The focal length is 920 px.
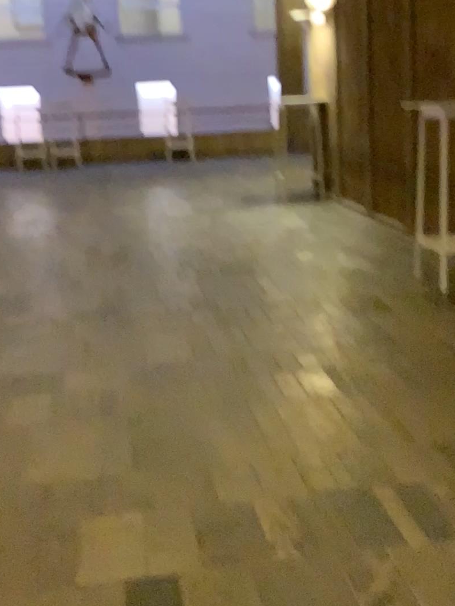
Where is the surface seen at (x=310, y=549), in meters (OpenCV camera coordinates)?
(0.25, 0.74, 2.79)

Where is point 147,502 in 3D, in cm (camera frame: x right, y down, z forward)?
(-27, 67, 316)

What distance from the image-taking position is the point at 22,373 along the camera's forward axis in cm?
461

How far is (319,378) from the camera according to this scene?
434 centimetres

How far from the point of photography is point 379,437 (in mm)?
3603

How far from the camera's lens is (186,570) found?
271 centimetres

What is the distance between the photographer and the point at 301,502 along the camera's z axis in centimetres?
311

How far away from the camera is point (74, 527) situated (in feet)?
9.86

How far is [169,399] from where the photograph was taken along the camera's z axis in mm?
4154

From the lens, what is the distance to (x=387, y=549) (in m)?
2.76

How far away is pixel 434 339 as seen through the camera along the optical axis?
4.85 metres
